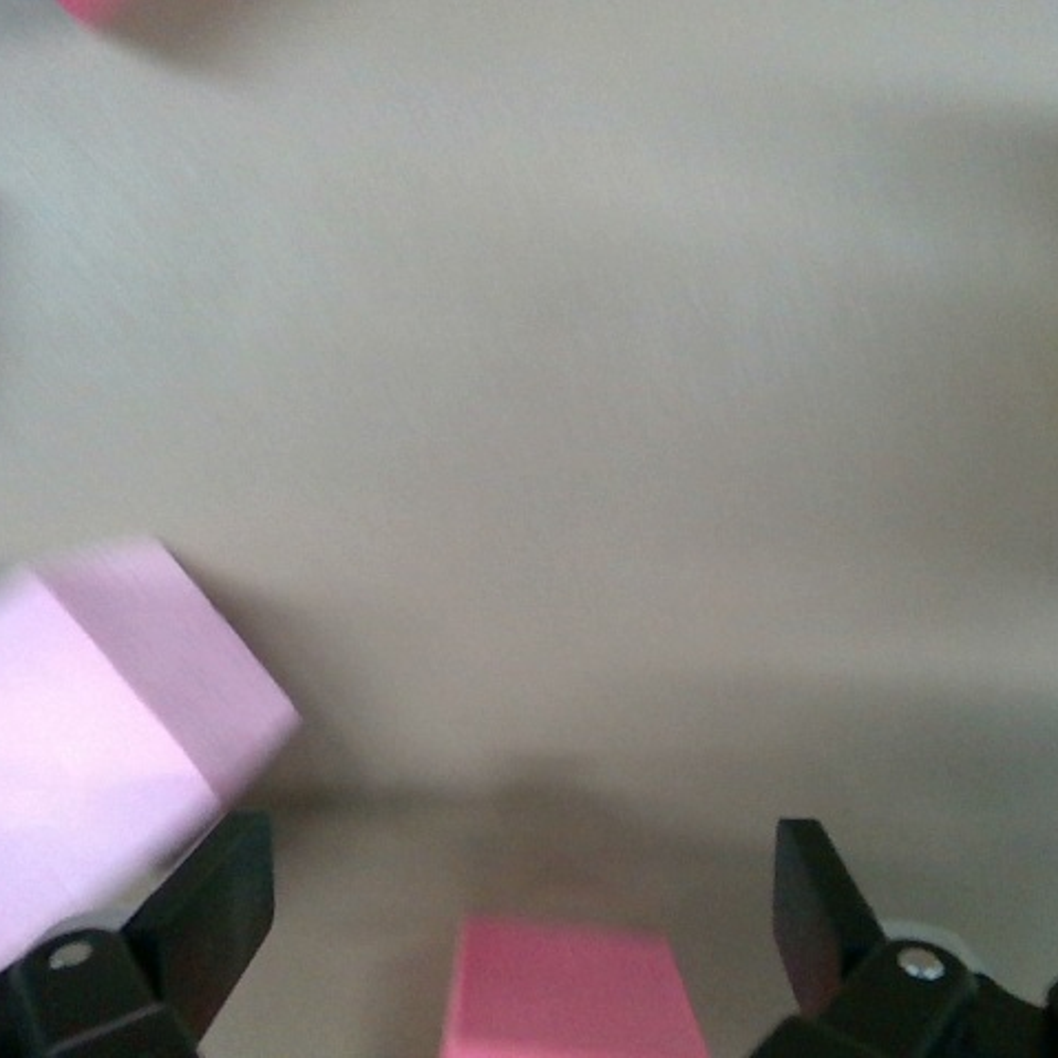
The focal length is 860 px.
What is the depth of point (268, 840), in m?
0.150
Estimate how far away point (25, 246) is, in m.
0.219
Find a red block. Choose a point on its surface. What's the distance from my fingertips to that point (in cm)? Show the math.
Where the fingertips would meet: pixel (525, 861), depth ≈ 16.4 cm
Red block: pixel (570, 992), depth ≈ 21.0 cm
Ahead = object depth - fingertip depth = 21.0 - 16.4 = 4.6 cm
Right of the fingertips ≈ 0.8 cm
Down from the fingertips ≈ 5.0 cm
Distance = √(ahead² + right² + down²) = √(4.6² + 0.8² + 5.0²) = 6.8 cm
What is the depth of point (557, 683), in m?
0.237
